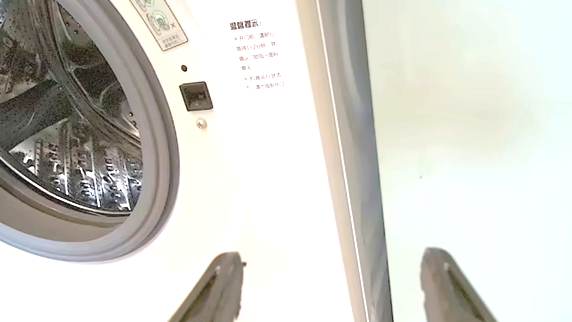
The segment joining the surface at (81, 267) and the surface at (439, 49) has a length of 44.9 cm.
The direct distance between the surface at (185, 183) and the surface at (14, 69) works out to 45.7 cm.
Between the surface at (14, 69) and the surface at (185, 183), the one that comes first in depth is the surface at (185, 183).
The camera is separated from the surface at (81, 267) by 51.5 cm.
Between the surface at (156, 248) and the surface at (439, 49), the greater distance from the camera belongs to the surface at (156, 248).
